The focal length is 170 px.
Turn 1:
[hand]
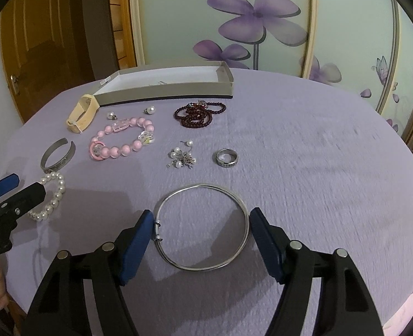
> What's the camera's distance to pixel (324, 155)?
approx. 17.4 centimetres
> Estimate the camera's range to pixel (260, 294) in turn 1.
approx. 8.4 centimetres
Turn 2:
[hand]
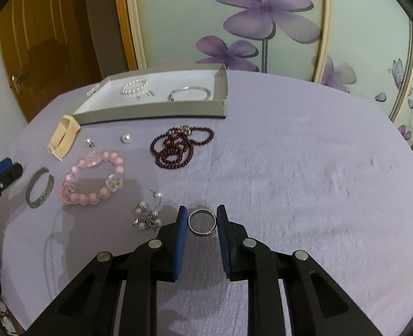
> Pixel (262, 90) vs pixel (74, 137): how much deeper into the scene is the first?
approx. 7.4 centimetres
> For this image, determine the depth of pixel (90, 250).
approx. 11.3 centimetres
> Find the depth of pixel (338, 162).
approx. 17.1 centimetres
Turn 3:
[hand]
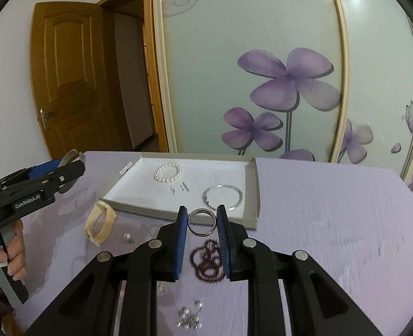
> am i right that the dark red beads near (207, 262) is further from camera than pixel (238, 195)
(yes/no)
no
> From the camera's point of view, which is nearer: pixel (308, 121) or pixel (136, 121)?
pixel (308, 121)
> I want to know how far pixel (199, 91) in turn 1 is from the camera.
approx. 25.8 centimetres
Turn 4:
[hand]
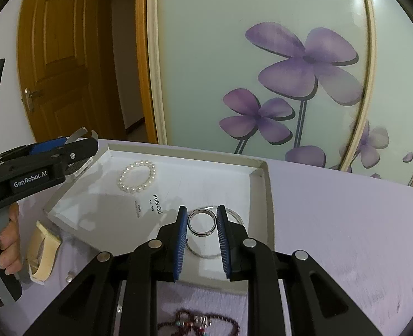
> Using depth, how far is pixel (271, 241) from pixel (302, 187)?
approx. 13.6 centimetres
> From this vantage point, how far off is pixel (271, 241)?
approx. 14.9 centimetres
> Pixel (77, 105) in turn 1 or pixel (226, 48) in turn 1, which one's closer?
pixel (77, 105) in turn 1
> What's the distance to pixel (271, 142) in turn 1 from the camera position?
approx. 18.7 centimetres
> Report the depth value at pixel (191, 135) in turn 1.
approx. 19.5 centimetres
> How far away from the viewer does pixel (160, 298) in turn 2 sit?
approx. 9.3 centimetres
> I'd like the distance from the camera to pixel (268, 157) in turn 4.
approx. 67.0 centimetres
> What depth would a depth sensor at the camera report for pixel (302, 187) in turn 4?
approx. 24.2 centimetres
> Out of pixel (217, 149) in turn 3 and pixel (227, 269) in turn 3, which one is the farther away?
pixel (217, 149) in turn 3
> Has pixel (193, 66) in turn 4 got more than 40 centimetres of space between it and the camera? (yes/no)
yes
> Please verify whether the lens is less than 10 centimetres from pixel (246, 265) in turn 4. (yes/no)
yes
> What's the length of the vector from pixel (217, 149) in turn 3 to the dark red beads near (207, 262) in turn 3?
approx. 65.5 centimetres
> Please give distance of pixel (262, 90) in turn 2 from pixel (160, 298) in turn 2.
approx. 34.8 centimetres
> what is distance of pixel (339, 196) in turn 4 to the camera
approx. 22.1 centimetres
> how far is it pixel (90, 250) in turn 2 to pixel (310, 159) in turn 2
approx. 24.7 centimetres
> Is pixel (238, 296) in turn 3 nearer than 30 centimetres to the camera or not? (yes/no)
yes
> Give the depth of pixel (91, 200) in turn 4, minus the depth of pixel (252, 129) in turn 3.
-51.3 centimetres
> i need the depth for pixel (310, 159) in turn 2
approx. 17.5 centimetres
